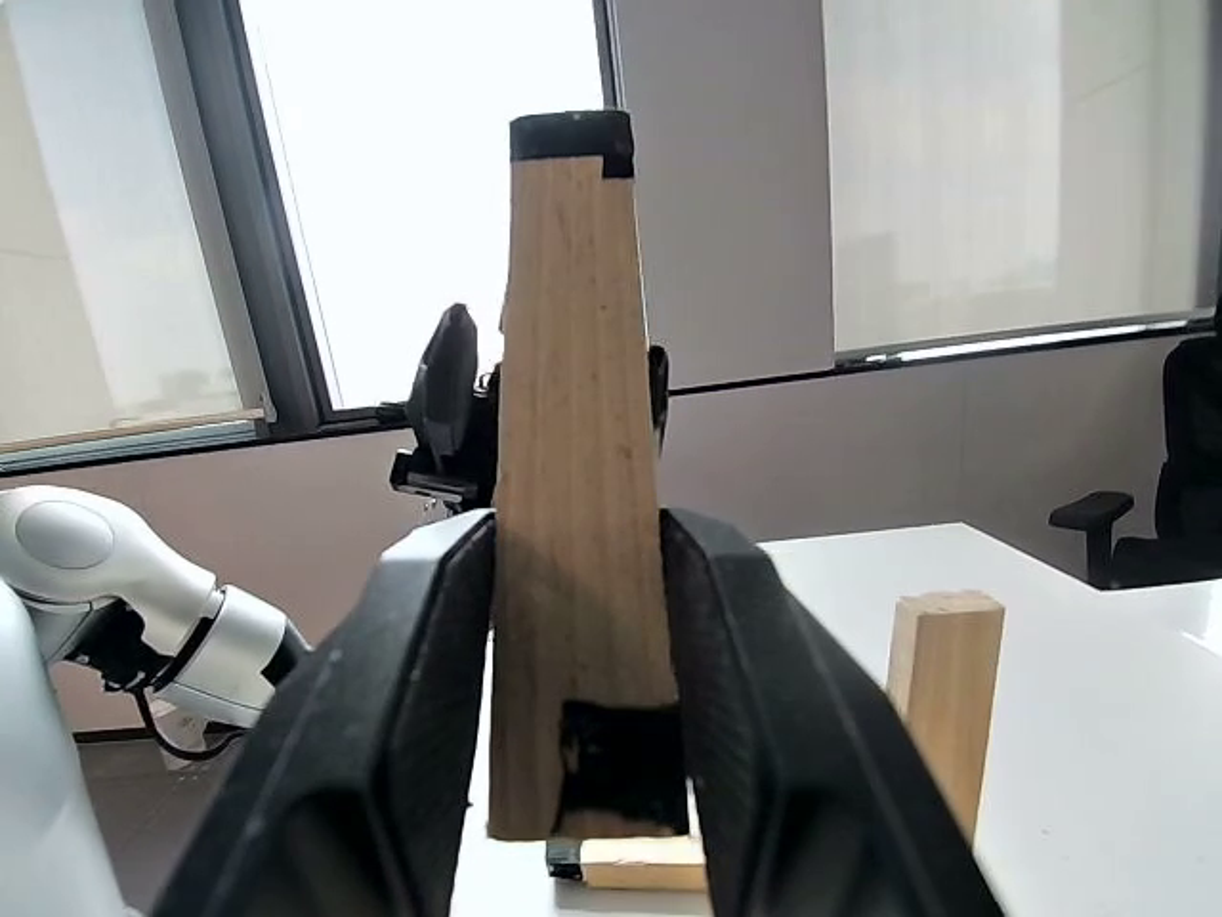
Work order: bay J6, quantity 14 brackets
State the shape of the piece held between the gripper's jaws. It is a long rectangular block.
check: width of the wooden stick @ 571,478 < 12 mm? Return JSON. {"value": false}
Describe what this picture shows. A black gripper holds a wooden block with black markings above a white table, with another robot arm, more wooden blocks, an office chair and windows in view.
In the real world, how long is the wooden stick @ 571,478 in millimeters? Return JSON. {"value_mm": 141}
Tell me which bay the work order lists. The work order lists bay J6.
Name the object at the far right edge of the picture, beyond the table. A black office chair
